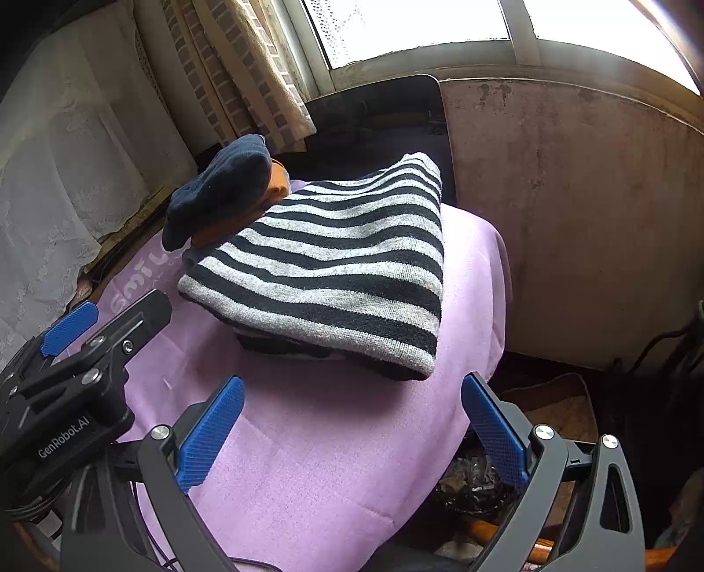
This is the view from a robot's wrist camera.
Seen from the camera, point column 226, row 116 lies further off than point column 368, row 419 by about 31.9 centimeters.
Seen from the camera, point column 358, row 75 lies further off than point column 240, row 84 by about 10.1 centimeters.
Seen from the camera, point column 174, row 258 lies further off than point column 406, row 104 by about 10.9 centimeters.
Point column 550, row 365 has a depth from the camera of 74.9 centimeters.
